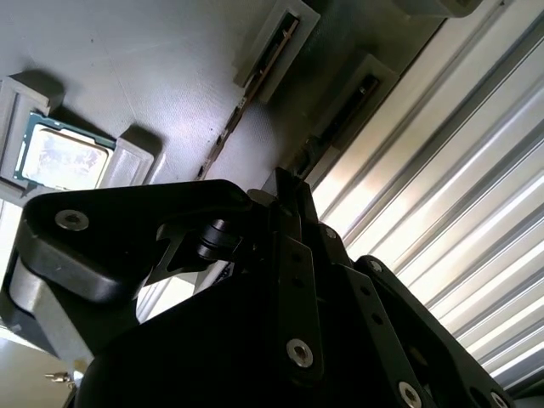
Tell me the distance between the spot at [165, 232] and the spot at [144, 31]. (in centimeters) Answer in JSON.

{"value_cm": 9.1}

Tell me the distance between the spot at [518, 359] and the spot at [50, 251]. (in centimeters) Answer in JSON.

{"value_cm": 31.5}

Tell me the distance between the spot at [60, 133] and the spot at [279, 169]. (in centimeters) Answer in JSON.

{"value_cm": 9.8}

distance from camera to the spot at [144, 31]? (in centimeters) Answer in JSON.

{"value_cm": 13.4}

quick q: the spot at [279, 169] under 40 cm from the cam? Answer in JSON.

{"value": true}

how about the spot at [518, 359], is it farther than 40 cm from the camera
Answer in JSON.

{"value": false}

